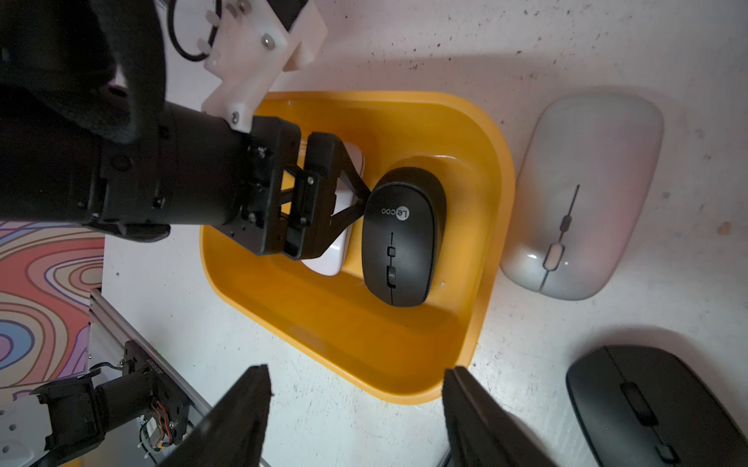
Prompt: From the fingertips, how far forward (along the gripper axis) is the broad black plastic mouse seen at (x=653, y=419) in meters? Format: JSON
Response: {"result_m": 0.017}

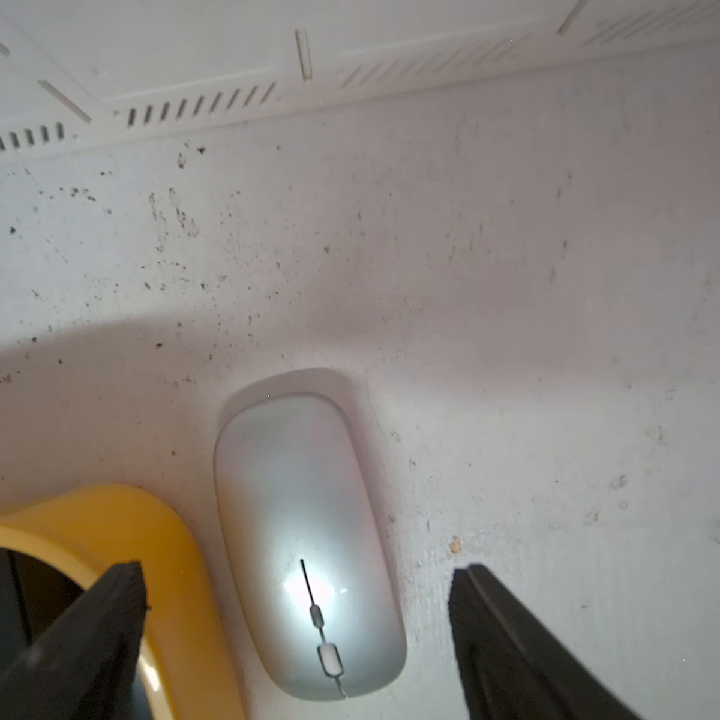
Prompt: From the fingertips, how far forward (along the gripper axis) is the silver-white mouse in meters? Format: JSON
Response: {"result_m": 0.041}

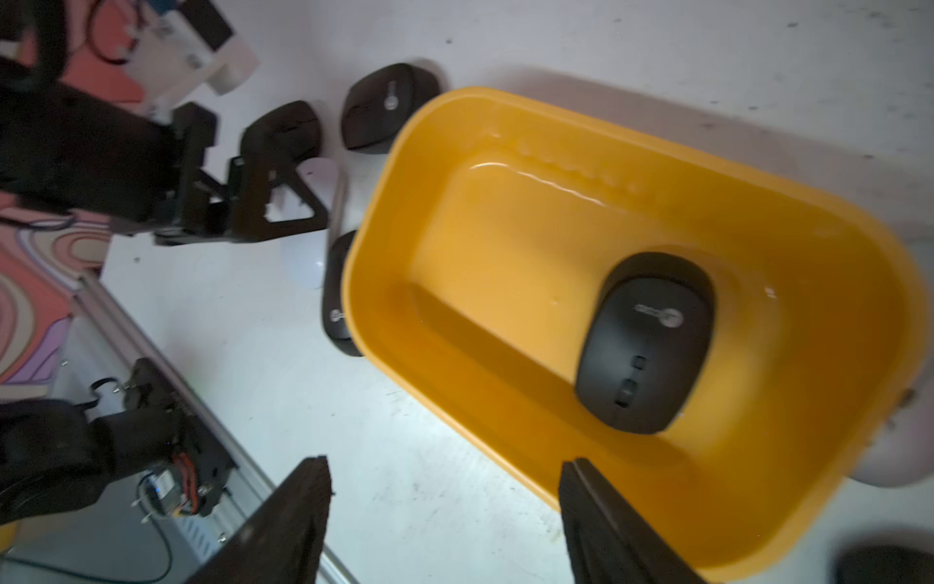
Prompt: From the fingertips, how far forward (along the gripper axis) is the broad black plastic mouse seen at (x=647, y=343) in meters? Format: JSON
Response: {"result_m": 0.084}

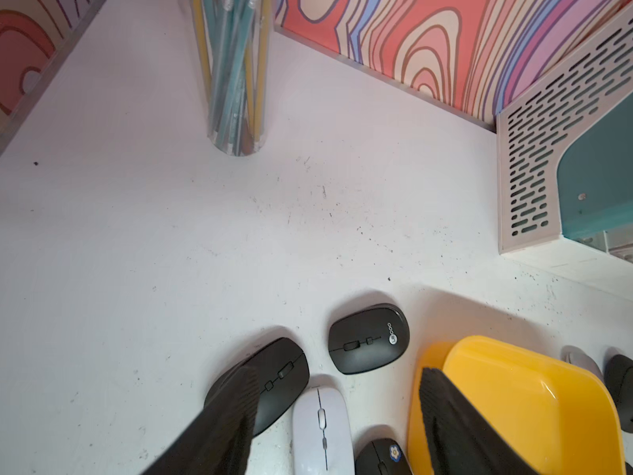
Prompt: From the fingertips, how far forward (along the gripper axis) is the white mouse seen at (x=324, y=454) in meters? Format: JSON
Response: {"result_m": 0.070}

